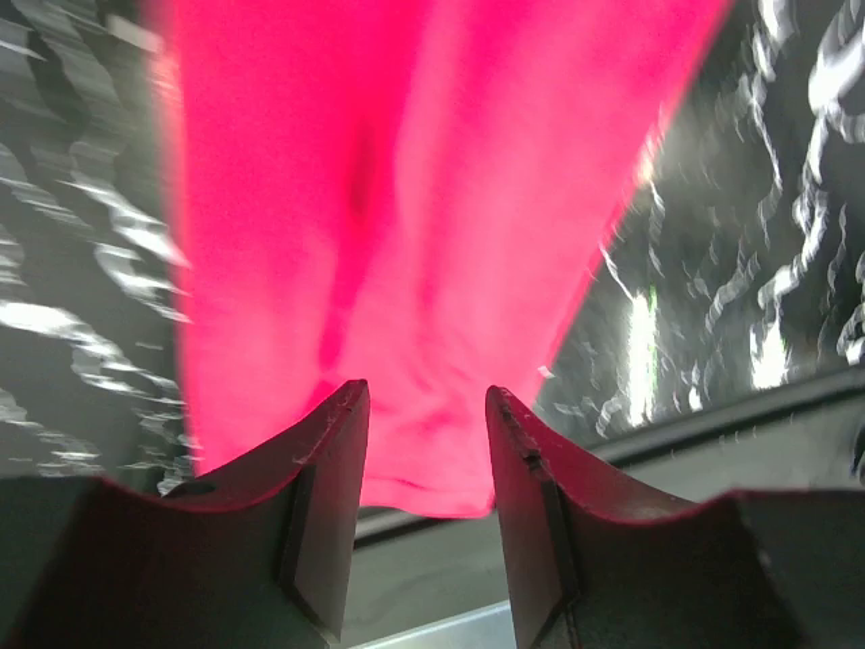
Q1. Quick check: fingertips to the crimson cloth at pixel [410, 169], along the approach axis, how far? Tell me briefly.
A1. 9.6 cm or so.

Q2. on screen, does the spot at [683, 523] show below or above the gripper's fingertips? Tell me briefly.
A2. The spot at [683, 523] appears below the gripper's fingertips in the picture.

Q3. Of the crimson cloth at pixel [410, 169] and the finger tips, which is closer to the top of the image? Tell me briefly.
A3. The crimson cloth at pixel [410, 169] is closer to the top edge than the finger tips.

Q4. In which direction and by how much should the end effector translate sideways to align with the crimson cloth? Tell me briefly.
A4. Estimate: 0.8 cm left.

